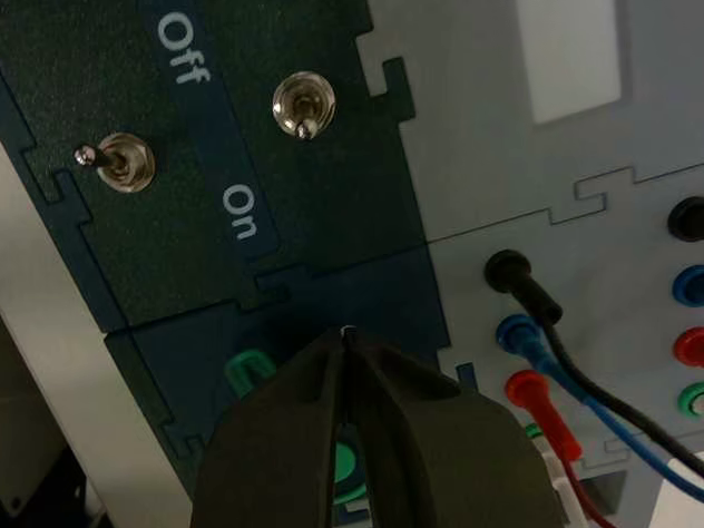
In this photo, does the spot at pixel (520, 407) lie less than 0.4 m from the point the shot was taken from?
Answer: yes
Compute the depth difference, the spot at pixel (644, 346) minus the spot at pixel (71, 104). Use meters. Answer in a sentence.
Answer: Measured from the camera, the spot at pixel (644, 346) sits behind the spot at pixel (71, 104) by 0.039 m.
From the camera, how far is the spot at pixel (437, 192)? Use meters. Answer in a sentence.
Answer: Relative to the camera, the spot at pixel (437, 192) sits at a depth of 0.140 m.
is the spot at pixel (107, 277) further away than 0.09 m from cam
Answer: yes
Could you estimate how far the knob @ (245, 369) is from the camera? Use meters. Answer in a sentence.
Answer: From the lens, the knob @ (245, 369) is about 0.156 m away.
